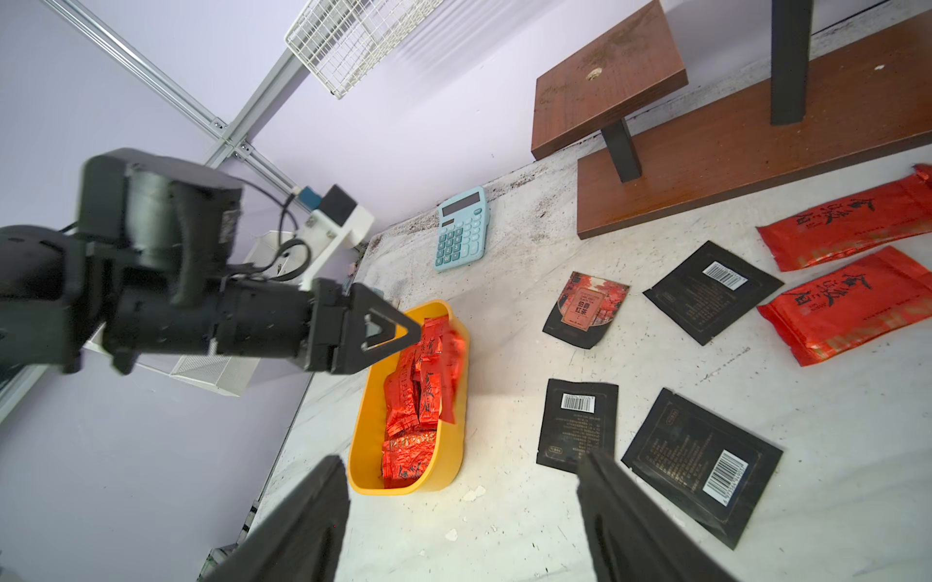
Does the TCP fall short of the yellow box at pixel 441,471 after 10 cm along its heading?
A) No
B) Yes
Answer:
B
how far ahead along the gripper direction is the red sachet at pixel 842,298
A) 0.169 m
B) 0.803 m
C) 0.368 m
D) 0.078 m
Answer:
A
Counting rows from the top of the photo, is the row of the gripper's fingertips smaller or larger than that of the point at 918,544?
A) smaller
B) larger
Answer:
A
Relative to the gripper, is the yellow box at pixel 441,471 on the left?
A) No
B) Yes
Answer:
B
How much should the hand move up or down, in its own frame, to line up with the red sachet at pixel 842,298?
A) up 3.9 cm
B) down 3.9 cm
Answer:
B
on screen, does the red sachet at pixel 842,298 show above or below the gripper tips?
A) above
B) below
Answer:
A
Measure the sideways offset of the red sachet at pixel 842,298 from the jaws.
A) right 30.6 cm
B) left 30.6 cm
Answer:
A
